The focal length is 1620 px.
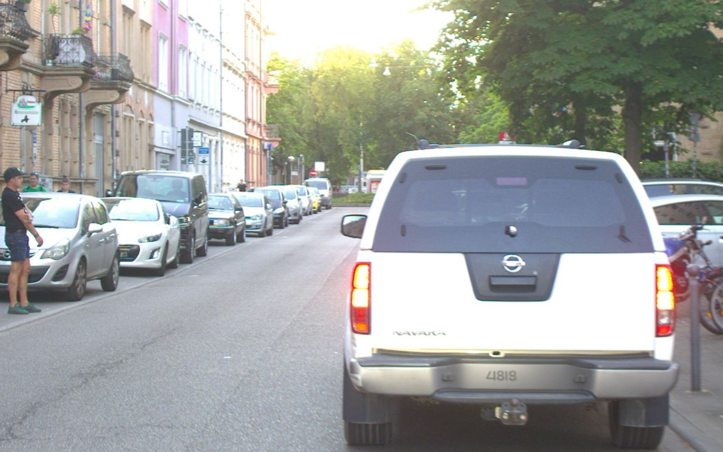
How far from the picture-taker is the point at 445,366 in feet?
27.4

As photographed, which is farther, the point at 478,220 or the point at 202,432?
the point at 202,432

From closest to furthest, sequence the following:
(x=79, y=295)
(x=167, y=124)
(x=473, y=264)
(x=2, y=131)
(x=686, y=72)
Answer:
(x=473, y=264), (x=79, y=295), (x=686, y=72), (x=2, y=131), (x=167, y=124)

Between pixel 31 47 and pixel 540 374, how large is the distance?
27854mm

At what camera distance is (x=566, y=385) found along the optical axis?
27.6 ft

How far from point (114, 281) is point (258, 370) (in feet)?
44.2

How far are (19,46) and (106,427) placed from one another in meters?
24.6

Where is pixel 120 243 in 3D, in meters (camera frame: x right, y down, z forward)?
(-3.58, 0.26, 23.98)

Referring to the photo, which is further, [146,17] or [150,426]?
[146,17]

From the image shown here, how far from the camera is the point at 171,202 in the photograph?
100 ft

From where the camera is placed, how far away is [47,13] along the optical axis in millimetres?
40827

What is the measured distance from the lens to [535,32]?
93.9ft

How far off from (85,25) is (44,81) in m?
6.26

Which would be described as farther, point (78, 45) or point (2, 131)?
point (78, 45)

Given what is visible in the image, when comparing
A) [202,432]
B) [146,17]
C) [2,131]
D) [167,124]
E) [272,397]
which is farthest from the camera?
[167,124]

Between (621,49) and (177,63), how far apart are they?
34801 mm

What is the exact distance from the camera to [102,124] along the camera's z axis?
4845cm

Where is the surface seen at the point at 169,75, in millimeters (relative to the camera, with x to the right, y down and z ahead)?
(-7317, -5686, 61541)

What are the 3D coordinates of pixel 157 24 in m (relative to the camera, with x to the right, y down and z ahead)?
(-7.41, -7.26, 58.54)

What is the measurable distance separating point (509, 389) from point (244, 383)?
14.8 feet

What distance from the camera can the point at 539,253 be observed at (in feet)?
27.6

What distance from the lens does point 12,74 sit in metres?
36.9

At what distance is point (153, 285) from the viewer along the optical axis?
2544 cm
